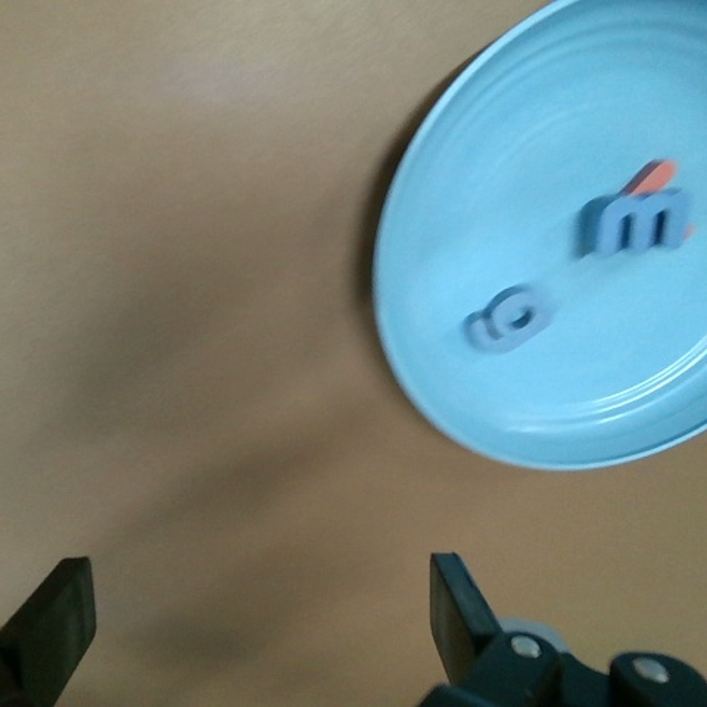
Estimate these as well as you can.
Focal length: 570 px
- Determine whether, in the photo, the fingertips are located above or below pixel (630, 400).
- below
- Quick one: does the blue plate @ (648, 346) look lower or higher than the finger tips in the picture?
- higher
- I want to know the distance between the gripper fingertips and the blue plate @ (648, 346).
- 20.8 centimetres
